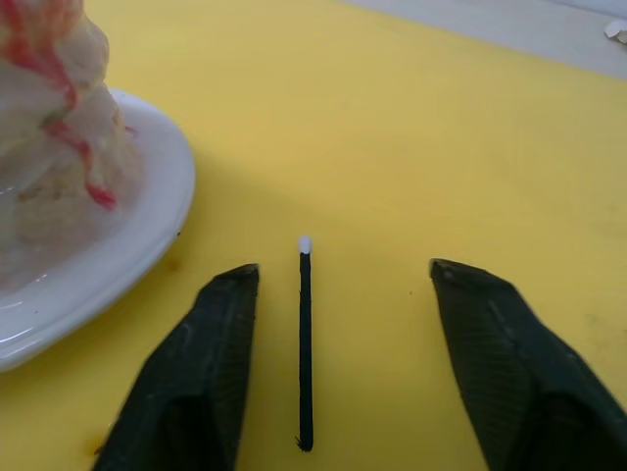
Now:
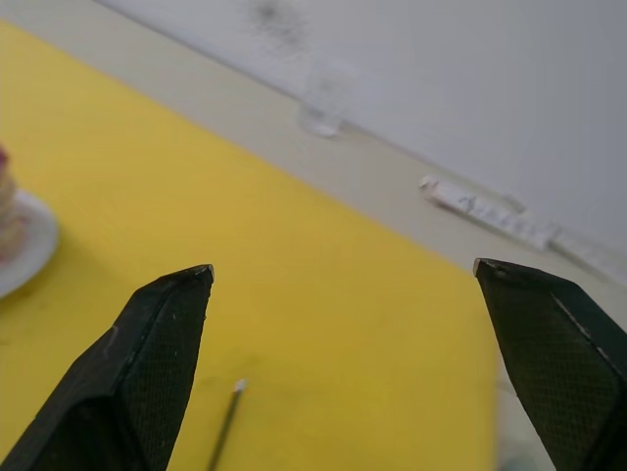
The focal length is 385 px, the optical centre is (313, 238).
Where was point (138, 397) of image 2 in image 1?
on the gripper
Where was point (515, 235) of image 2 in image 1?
out of view
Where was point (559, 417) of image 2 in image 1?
on the gripper
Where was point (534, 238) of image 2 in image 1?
out of view
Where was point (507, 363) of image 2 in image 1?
on the gripper
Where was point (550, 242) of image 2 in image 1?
out of view
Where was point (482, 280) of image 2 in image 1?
on the gripper
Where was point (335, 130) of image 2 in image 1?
out of view
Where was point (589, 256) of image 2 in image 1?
out of view
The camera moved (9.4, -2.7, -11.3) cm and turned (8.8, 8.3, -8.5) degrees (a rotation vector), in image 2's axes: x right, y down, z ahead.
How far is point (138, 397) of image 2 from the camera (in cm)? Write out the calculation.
Match in image 1: it moves with the camera, so can't triangulate
Depth by eye: about 6.1 cm
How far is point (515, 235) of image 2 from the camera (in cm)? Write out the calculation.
Match in image 1: out of view, so can't triangulate
Depth by eye: about 53.1 cm
